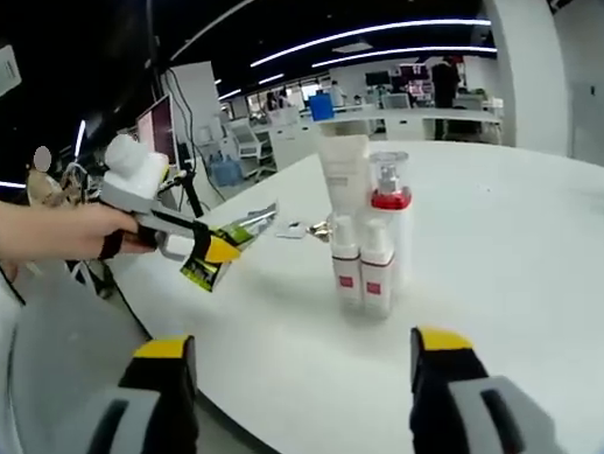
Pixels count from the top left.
Estimate the distance between the camera and the spot at x=346, y=44. Report lengths in m. Round it.
4.3 meters
Tell me if the spot at x=180, y=357 is nearer to the camera than 0.06 meters. Write 1 for yes and 0 for no.
0
The spot at x=370, y=290: more than 0.4 meters from the lens or not? Write 1 for yes and 0 for no.
0
Estimate the camera's range to the spot at x=293, y=298. Report lengths in m. Round it.
0.3 meters
